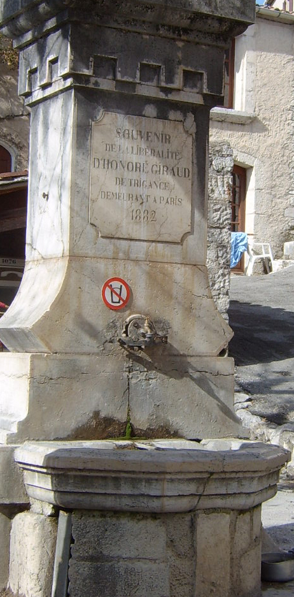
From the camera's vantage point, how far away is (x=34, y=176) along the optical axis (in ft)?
14.5

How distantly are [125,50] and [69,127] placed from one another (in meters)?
0.47

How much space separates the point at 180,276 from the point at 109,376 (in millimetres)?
619

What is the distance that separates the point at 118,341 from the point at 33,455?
30.4 inches

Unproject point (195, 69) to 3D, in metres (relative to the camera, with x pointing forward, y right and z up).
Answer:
(4.32, 0.24, 1.13)

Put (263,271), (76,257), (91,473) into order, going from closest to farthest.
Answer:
(91,473) → (76,257) → (263,271)

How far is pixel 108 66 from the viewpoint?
4.11 meters

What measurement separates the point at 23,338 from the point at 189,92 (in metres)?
1.46

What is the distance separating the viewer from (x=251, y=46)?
18.5 metres

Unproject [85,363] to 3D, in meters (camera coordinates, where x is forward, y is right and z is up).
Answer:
(3.99, -0.28, -0.29)

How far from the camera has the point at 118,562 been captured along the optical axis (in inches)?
137

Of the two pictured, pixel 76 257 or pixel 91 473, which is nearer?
pixel 91 473

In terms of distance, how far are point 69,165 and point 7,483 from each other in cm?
145

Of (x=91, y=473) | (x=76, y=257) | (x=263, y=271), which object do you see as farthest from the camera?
(x=263, y=271)

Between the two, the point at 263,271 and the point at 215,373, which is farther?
the point at 263,271

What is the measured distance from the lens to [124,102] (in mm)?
4161

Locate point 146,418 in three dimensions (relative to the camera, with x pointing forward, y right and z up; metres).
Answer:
(4.14, 0.00, -0.56)

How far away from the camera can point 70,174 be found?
4024 mm

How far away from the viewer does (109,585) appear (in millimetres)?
3480

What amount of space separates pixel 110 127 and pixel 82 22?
492mm

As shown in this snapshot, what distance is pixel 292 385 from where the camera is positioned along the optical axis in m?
9.25

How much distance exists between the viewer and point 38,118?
174 inches

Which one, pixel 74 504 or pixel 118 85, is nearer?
pixel 74 504
